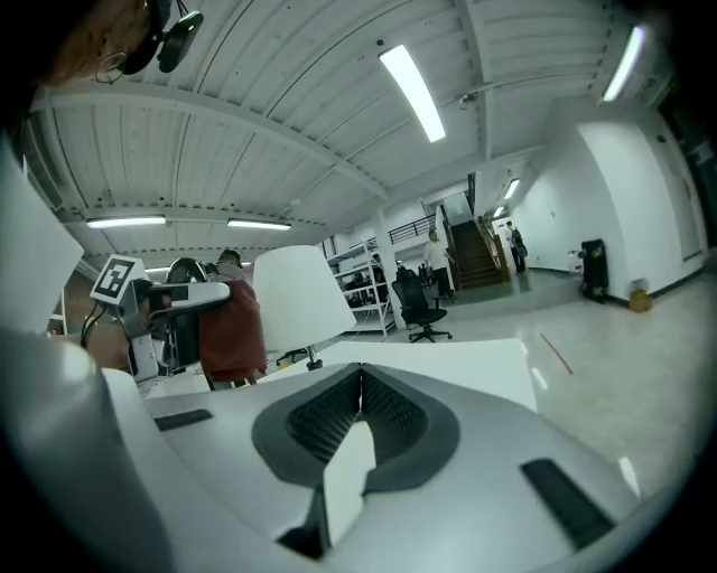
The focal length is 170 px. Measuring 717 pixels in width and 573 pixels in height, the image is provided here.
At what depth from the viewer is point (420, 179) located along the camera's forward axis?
291.7 cm

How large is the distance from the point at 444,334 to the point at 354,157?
9.725ft

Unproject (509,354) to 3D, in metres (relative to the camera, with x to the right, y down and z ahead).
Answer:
(0.415, 0.199, 0.364)

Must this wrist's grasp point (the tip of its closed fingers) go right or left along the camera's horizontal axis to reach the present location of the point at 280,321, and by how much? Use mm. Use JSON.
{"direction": "left", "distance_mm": 123}

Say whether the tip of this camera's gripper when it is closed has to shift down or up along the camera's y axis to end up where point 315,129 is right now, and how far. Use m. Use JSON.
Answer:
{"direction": "up", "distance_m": 1.860}

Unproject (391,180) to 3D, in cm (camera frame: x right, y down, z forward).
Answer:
(60.1, -200.1, 298.4)

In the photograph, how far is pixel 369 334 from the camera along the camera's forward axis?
11.717 feet

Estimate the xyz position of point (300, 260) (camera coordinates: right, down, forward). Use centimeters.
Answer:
(-10.8, -4.2, 29.6)

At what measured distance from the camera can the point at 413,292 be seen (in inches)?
101.40

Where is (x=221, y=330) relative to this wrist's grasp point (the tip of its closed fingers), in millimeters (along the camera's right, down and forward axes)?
(-157, 3, 56)

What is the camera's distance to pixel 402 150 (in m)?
2.17

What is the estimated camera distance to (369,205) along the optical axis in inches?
143.36

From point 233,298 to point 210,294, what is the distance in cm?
2.9

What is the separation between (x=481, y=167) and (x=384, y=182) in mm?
1857

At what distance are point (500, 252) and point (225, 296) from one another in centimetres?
526.8

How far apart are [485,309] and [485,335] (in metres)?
1.15

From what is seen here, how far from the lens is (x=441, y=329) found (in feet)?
8.95

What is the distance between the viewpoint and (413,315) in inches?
94.52

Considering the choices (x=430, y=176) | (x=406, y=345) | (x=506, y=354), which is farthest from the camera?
(x=430, y=176)

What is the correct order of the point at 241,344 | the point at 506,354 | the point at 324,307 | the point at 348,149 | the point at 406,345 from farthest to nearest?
1. the point at 348,149
2. the point at 406,345
3. the point at 506,354
4. the point at 324,307
5. the point at 241,344

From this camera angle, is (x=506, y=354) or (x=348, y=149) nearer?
(x=506, y=354)

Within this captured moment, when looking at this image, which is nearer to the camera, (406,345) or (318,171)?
(406,345)

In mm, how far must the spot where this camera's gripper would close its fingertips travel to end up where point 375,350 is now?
643

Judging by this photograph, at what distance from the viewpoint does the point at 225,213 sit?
8.158 ft

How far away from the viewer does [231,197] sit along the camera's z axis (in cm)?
224.7

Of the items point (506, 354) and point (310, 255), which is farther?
point (506, 354)

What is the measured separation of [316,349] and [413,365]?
3163mm
